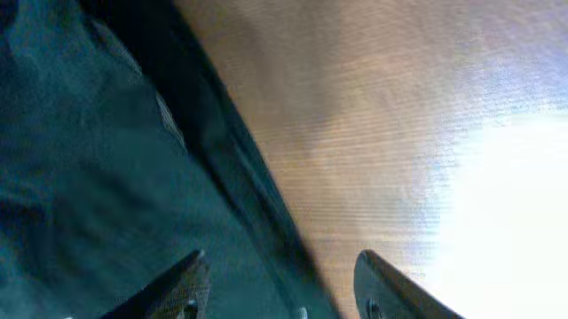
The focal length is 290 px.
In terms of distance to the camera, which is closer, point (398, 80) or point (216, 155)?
point (398, 80)

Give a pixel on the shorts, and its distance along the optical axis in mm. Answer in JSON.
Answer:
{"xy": [90, 178], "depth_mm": 191}

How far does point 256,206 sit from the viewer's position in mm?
163

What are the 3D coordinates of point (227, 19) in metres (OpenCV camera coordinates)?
(-0.024, -0.063, 0.130)

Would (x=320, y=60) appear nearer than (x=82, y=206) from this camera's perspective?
Yes

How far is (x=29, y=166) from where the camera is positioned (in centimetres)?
20.3

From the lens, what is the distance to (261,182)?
0.157 metres

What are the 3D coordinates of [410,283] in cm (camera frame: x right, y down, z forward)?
(3.1, 3.0, 6.8)

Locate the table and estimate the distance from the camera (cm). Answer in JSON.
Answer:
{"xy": [515, 204], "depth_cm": 11.6}

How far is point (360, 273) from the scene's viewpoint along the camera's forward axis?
0.298 feet

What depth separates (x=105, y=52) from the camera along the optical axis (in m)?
0.151

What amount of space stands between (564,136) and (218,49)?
14.2cm

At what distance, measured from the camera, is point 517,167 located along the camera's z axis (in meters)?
0.111

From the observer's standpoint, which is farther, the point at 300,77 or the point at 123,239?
the point at 123,239

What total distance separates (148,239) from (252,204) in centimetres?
8.7

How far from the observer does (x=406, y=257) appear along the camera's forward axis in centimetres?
14.4

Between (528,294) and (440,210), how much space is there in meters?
0.055

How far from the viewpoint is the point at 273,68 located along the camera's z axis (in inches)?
5.15

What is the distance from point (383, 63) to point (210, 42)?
0.080 m
